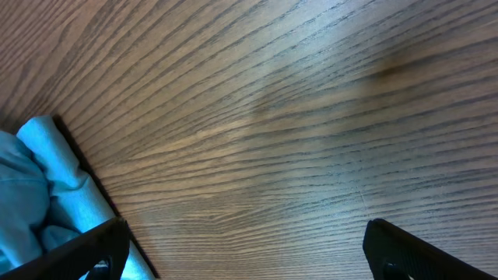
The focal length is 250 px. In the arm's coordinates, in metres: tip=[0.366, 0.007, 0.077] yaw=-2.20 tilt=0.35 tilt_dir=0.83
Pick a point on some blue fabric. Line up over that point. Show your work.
Blue fabric: pixel (49, 190)
Spot straight below the gripper: (290, 145)
Offset right in the picture: about -0.227 m
Offset up in the picture: about -0.074 m
Picture right, in the arm's axes = (cos(yaw), sin(yaw)) = (cos(-2.20), sin(-2.20)) = (-0.589, -0.808)
Picture up, in the arm's axes = (-sin(yaw), cos(yaw)) = (0.808, -0.589)
Move = offset right * picture right + offset up * picture up = -0.227 * (-0.589, -0.808) + (-0.074) * (0.808, -0.589) = (0.074, 0.227) m
Target = tip + move = (0.366, 0.007) + (0.074, 0.227) = (0.440, 0.234) m
Distance to move = sqrt(0.074^2 + 0.227^2) = 0.239 m
Lined up already (within 0.02 m)? 0.239 >= 0.02, so no
